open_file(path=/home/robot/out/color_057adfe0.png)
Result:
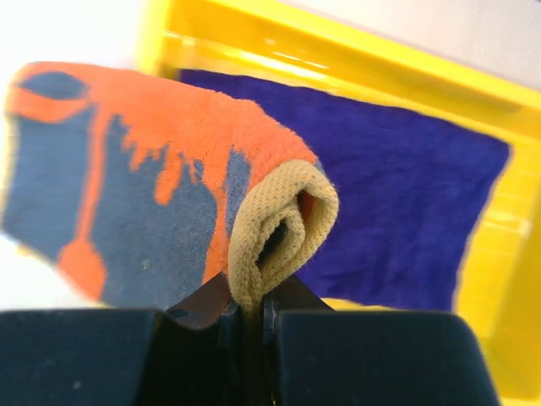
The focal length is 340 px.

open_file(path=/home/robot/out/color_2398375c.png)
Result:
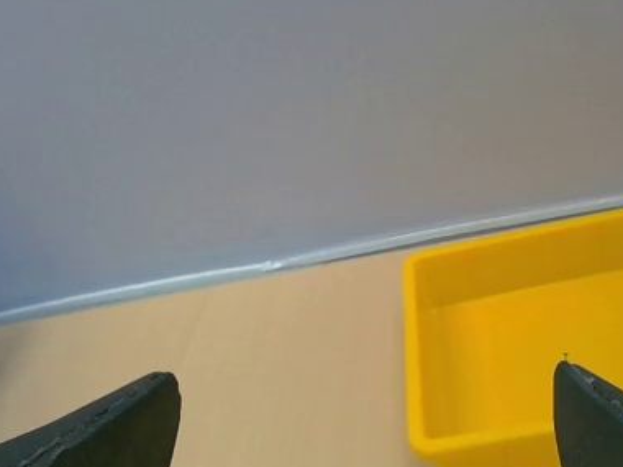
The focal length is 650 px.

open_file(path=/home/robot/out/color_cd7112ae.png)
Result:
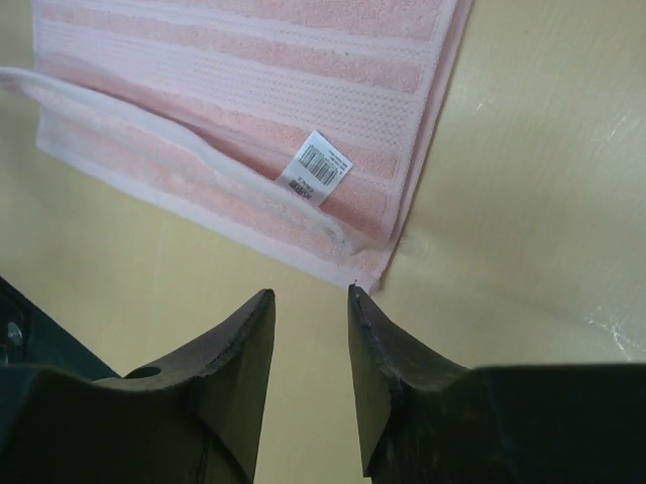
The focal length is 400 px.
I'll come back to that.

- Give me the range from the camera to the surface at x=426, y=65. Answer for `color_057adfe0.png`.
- Around 216 millimeters.
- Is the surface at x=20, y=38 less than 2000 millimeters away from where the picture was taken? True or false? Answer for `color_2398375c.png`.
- True.
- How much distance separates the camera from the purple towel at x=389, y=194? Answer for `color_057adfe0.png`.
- That's 274 millimeters.
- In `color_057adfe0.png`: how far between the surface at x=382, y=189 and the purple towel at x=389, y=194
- Estimated: 8 millimeters.
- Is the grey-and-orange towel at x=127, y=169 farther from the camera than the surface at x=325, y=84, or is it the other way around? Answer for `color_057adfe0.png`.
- the surface at x=325, y=84
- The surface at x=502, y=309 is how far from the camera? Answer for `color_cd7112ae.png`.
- I'd estimate 198 millimeters.
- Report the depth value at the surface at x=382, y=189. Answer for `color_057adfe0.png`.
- 272 millimeters from the camera.
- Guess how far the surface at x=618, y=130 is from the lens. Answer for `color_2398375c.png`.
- 669 millimeters.
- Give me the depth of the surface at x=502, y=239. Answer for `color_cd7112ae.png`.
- Looks like 191 millimeters.
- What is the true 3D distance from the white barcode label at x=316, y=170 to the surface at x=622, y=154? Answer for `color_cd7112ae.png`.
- Somewhere around 143 millimeters.
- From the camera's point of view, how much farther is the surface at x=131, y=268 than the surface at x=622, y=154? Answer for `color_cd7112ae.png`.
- Just about 181 millimeters.
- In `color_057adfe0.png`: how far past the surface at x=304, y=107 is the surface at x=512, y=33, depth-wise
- It's 46 millimeters deeper.
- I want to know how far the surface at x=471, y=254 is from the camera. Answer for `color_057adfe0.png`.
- It's 308 millimeters away.
